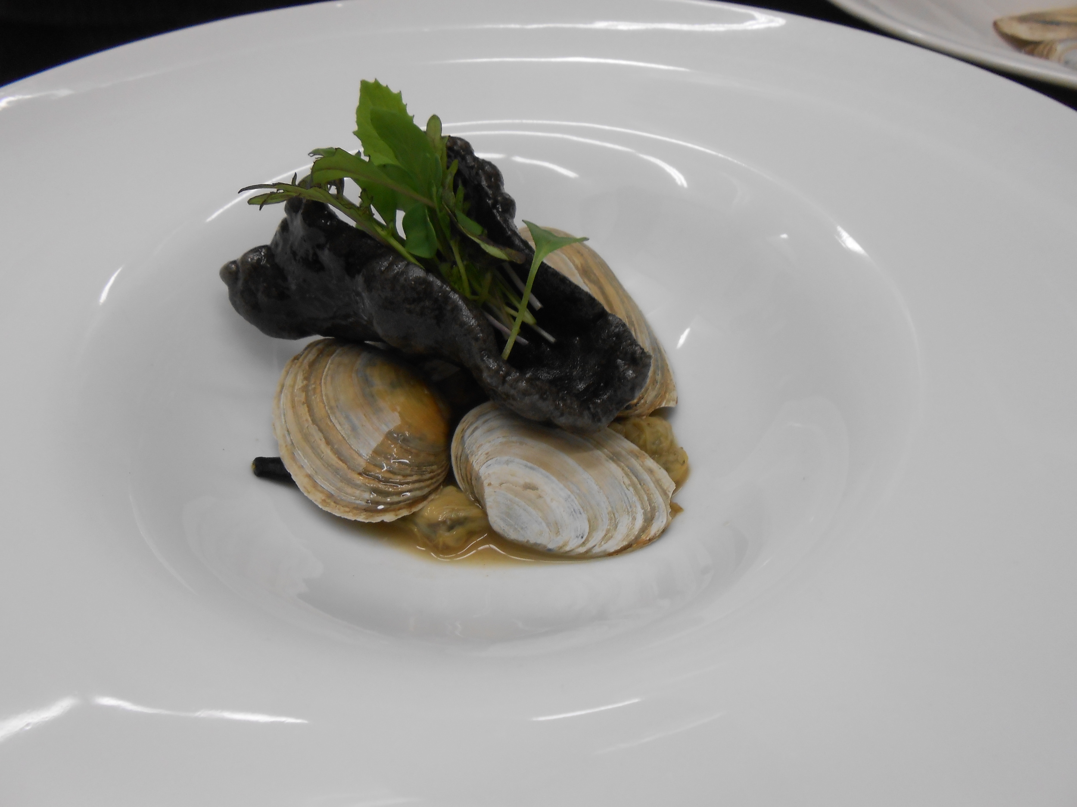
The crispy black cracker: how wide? 4.6 centimetres
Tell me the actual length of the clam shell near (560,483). 5.1 centimetres
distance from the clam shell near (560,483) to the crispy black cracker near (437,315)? 4.6 centimetres
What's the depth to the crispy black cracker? 23.1 centimetres
